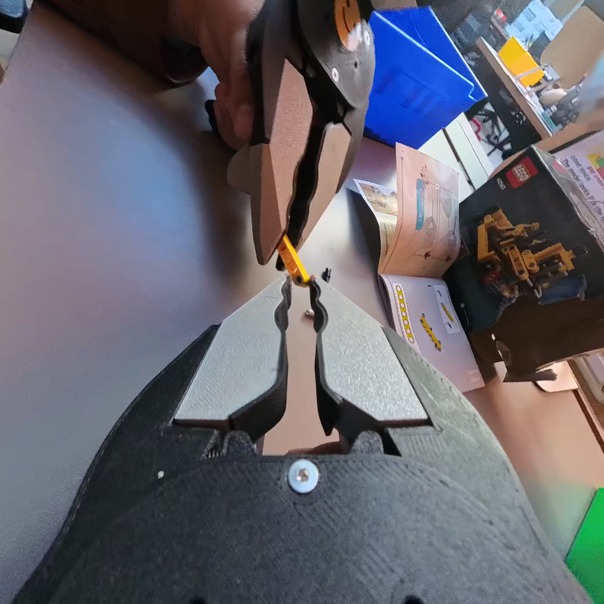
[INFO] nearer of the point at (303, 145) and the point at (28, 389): the point at (28, 389)
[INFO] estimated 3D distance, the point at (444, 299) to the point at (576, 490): 23.6 centimetres
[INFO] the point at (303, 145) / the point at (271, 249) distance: 6.1 centimetres
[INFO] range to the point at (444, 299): 27.6 centimetres
